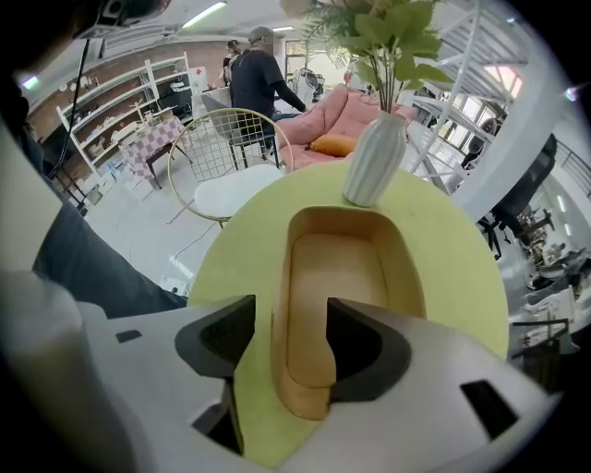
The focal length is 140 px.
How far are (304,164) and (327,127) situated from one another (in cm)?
45.2

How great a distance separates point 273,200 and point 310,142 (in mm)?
952

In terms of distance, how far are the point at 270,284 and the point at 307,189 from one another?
14.3cm

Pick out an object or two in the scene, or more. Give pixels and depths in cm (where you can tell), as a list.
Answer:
- vase [373, 165]: 13.5 cm
- container [338, 269]: 12.7 cm
- table [463, 269]

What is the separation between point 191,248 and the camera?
0.901 m

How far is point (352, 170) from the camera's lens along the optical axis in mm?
162

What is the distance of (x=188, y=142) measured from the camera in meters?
1.311

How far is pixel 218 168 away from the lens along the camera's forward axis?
1.485 metres

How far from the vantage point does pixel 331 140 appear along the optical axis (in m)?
0.790

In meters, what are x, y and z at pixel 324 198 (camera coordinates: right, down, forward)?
(0.048, -0.048, 0.197)

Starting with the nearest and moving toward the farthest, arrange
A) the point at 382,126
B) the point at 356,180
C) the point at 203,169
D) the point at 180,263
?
the point at 382,126, the point at 356,180, the point at 180,263, the point at 203,169

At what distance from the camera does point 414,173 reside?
0.917 metres

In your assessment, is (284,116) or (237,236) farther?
(284,116)

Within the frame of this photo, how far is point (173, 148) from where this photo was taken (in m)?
0.429

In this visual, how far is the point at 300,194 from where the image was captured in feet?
0.660

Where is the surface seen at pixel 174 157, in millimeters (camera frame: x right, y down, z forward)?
(-1858, -1171, 1688)

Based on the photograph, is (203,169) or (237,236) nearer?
(237,236)

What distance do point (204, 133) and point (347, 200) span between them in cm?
327.8
